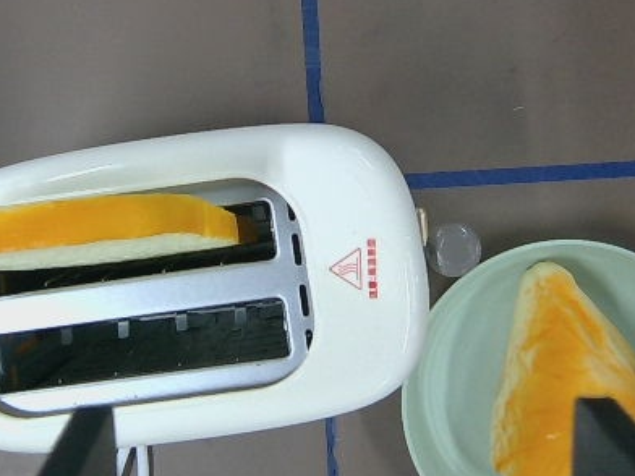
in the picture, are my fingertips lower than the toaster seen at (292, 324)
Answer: Yes.
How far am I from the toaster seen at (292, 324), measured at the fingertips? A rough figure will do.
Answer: Approx. 16cm.
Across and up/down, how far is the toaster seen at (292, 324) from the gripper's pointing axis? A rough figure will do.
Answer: Left by 1cm / down by 4cm.
